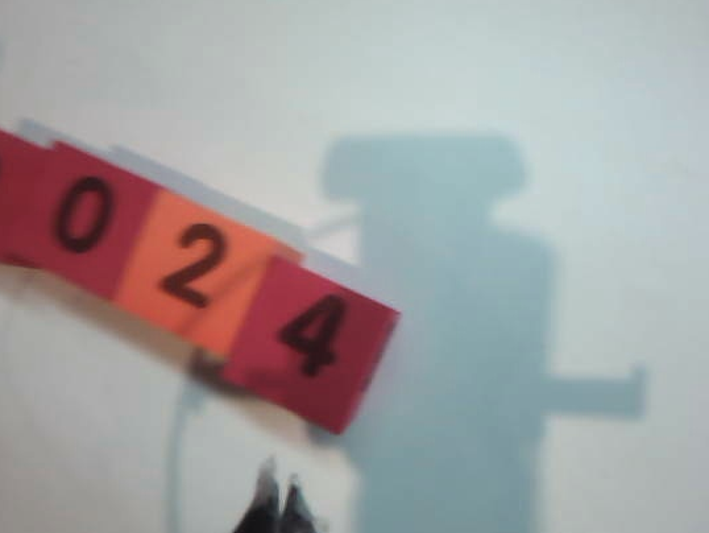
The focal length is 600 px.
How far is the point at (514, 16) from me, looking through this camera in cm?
roughly 26.1 cm
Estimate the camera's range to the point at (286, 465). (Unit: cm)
roughly 26.1 cm
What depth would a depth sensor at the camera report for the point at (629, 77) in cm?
roughly 25.3 cm
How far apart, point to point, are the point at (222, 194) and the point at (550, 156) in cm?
roughly 14.5 cm
